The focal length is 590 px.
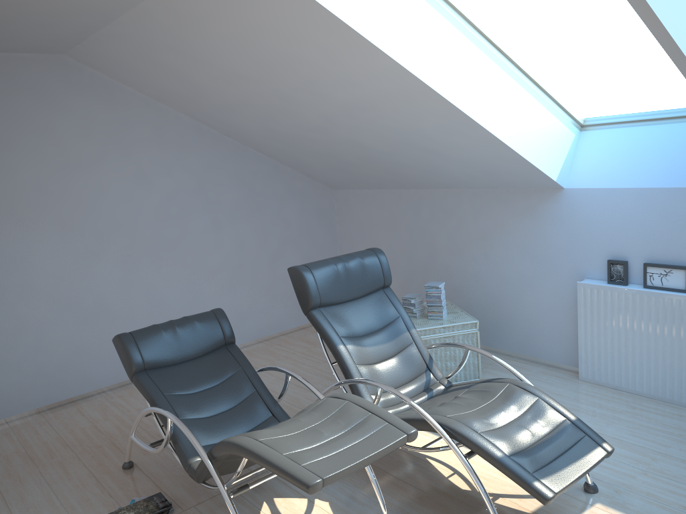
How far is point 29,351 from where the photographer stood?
495 centimetres

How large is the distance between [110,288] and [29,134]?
144 cm

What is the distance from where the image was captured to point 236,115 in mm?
5195

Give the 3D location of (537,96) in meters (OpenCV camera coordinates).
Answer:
(1.41, -1.16, 4.29)

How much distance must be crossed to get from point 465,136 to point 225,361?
7.40 ft

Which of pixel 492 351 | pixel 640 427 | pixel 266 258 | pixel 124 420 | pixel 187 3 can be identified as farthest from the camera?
pixel 266 258

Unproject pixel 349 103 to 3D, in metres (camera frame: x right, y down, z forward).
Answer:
(0.04, -1.09, 4.19)

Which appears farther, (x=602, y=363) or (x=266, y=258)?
(x=266, y=258)

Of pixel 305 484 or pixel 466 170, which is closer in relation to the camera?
pixel 305 484

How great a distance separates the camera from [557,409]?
3.21 metres

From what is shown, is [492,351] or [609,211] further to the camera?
[492,351]

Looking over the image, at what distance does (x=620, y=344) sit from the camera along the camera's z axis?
14.4 ft

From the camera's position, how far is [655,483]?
10.7ft

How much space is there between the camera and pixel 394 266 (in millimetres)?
6292

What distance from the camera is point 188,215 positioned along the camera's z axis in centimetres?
574

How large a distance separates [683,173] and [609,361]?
1.46m

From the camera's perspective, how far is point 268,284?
252 inches

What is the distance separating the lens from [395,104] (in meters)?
3.99

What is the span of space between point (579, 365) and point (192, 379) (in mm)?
2954

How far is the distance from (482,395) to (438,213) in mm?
2594

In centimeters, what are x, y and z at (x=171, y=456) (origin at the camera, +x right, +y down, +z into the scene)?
(-118, 137, 407)

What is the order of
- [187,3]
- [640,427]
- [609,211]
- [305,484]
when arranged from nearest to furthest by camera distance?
[305,484] < [187,3] < [640,427] < [609,211]

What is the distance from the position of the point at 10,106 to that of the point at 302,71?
2.51 m
